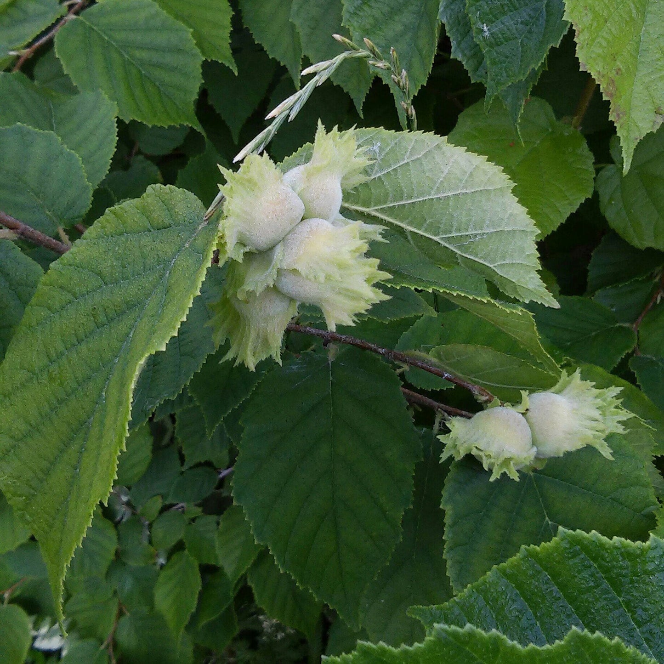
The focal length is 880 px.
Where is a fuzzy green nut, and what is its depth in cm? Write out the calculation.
Location: (330, 269)
Edges: (292, 231), (370, 305)
Span in pixels = √((370 - 292)² + (305 - 231)²) = 108 px
True span ≈ 2.8 cm
Depth = focal length · true span / span in pixels = 880 · 2.8 / 108 = 22.8 cm
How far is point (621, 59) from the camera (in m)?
0.276
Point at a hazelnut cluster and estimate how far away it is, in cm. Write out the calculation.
Location: (293, 246)
Edges: (250, 368), (335, 129)
Span in pixels = √((335 - 250)² + (368 - 129)²) = 254 px
True span ≈ 6.6 cm
Depth = focal length · true span / span in pixels = 880 · 6.6 / 254 = 22.9 cm
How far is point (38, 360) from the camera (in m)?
0.230
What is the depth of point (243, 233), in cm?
22.6
